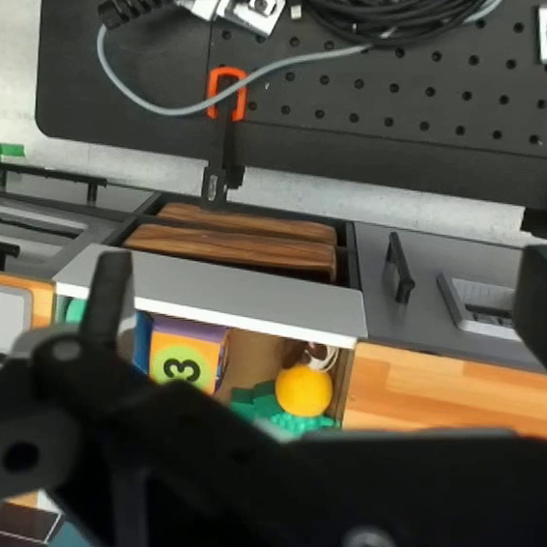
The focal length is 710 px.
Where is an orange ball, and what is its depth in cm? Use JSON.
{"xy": [302, 384], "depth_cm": 74.9}
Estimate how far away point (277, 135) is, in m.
0.562
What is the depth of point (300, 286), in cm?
84.5
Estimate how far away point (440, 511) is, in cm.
8.4
